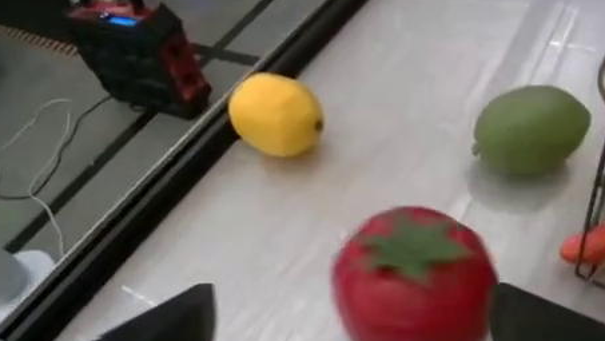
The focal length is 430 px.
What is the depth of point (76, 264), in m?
0.264
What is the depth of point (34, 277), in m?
1.380
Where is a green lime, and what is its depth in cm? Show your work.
Pixel: (532, 127)
Edges: (532, 86), (532, 177)
Apparent size = 177 - 86 = 91 px
Actual size ≈ 4.9 cm
Distance = focal length × actual size / apparent size = 430 × 4.9 / 91 = 23.2 cm
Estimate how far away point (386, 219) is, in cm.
17.6
